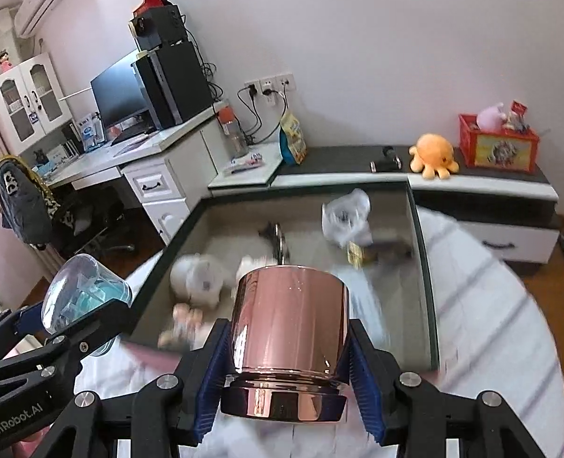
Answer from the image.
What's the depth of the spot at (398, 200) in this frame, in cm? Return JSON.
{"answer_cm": 33.1}
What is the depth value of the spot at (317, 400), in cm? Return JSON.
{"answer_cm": 7.9}
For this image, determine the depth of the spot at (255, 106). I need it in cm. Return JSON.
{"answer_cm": 133.3}
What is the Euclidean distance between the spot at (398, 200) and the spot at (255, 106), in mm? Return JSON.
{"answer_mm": 1183}
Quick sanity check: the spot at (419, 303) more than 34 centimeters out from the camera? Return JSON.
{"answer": false}
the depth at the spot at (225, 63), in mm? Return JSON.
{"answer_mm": 1237}
